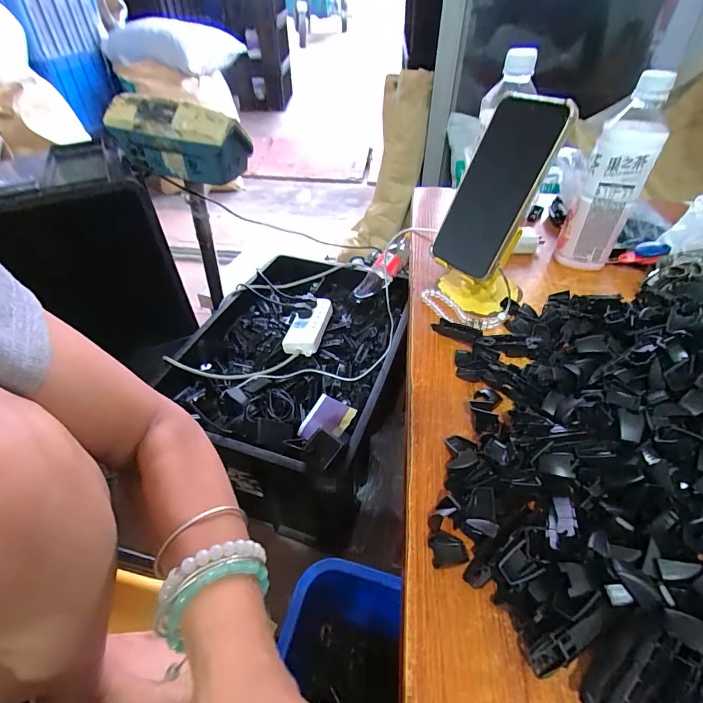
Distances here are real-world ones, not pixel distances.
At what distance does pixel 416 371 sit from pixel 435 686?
0.748ft

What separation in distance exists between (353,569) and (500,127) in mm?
537

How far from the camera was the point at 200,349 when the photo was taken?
2.829ft

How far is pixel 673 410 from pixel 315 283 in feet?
2.836

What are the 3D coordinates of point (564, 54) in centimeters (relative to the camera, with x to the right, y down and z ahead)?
(90.8, -126.6, 169.5)

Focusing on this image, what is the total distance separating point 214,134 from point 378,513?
2.650 feet

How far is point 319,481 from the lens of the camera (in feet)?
2.038

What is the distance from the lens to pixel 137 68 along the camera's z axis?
1888mm

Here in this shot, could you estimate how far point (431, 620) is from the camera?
231mm

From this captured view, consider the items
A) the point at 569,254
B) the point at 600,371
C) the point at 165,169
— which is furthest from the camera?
the point at 165,169

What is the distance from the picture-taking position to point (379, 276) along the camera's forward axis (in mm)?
1037

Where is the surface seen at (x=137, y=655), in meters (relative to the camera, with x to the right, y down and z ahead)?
(-0.187, 0.265, 0.346)

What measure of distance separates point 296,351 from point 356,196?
60.59 inches

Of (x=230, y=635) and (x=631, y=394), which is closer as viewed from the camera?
(x=230, y=635)

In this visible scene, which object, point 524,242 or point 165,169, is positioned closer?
point 524,242

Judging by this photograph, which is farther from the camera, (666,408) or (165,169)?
(165,169)

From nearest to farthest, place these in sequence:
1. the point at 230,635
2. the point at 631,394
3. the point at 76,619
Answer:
the point at 230,635 < the point at 76,619 < the point at 631,394

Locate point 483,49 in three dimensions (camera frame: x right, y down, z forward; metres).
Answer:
(0.696, -1.595, 2.102)

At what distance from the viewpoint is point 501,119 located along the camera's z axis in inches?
15.32

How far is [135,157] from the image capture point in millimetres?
836

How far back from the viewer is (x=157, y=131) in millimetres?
772

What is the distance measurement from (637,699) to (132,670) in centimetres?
36.4

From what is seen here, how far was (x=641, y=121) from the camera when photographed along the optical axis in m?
0.436
